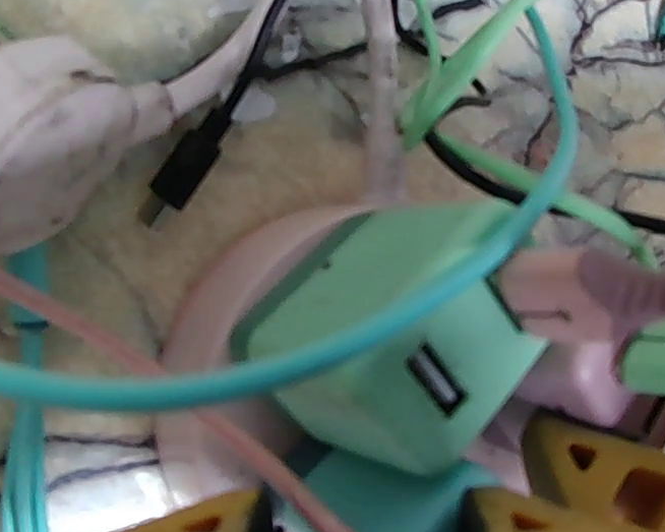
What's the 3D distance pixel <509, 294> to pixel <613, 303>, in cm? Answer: 1.6 cm
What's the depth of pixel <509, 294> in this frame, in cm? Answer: 9.2 cm
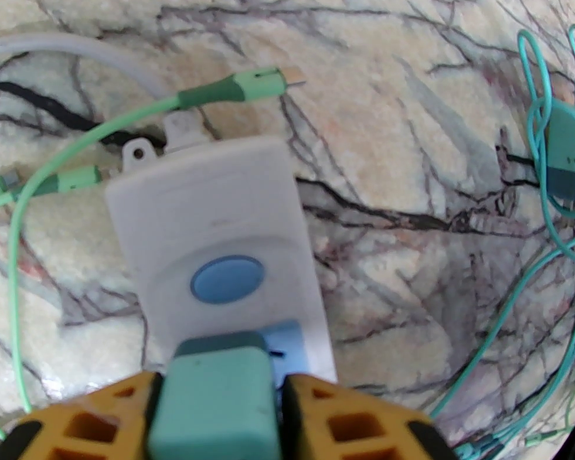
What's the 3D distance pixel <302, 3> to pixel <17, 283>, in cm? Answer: 15.0 cm
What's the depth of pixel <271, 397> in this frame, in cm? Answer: 7.8 cm
